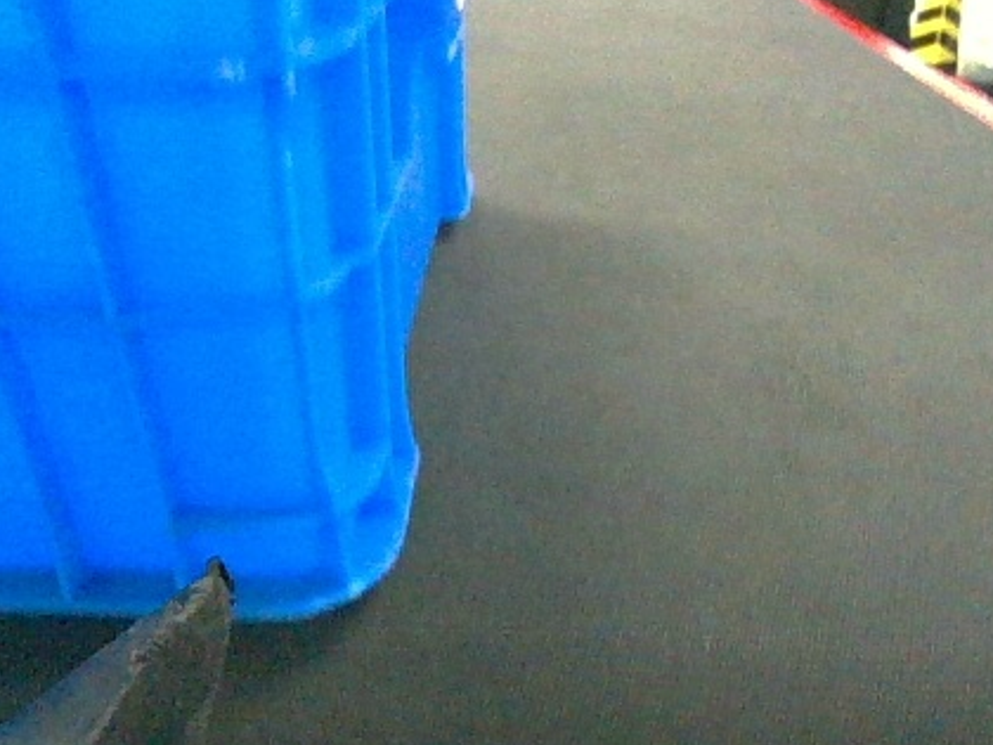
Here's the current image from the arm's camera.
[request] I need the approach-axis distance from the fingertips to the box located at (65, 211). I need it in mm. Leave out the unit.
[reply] 96
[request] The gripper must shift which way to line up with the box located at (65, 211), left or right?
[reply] left
